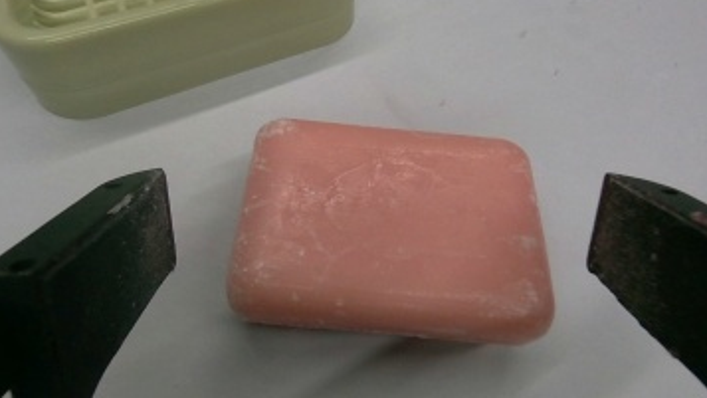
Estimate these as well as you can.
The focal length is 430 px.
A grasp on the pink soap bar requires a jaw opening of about 5.1 cm.
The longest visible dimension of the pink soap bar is 7.2 cm.
